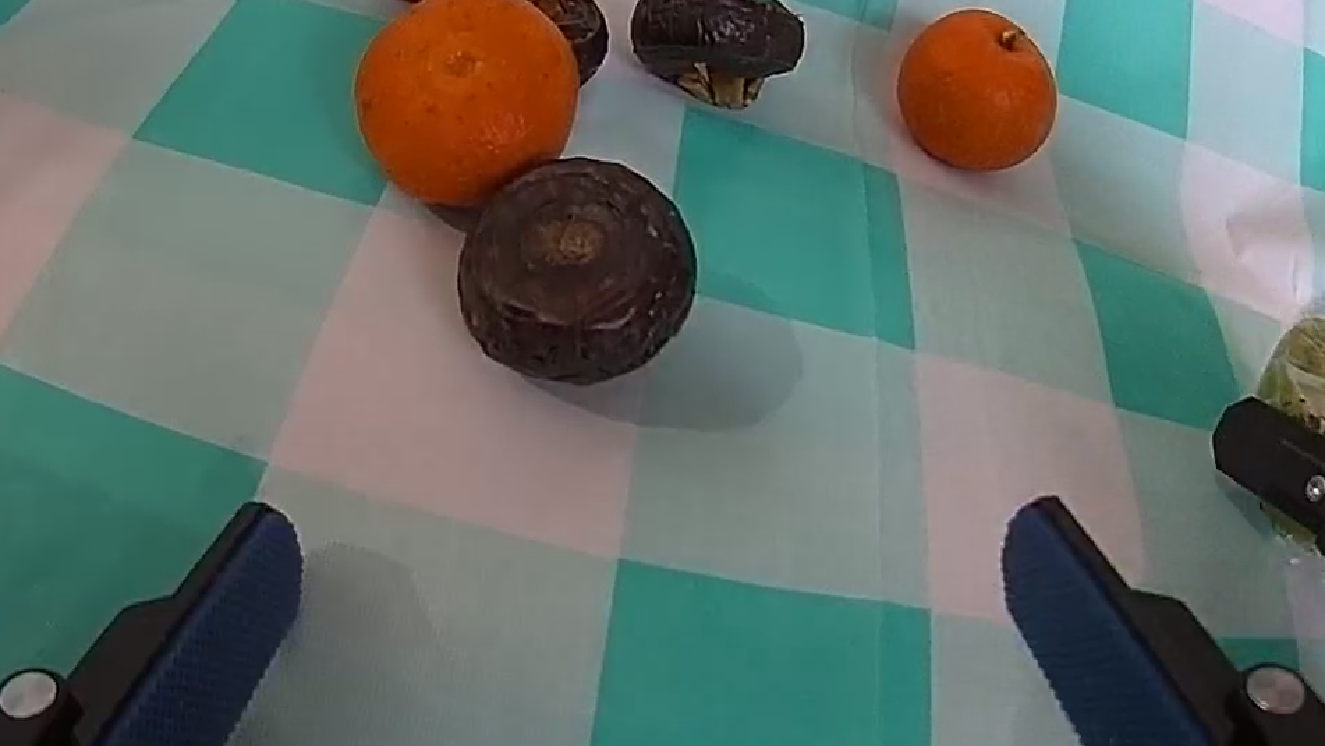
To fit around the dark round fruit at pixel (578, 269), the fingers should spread 4 centimetres.
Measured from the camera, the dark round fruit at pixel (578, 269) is 13 centimetres away.
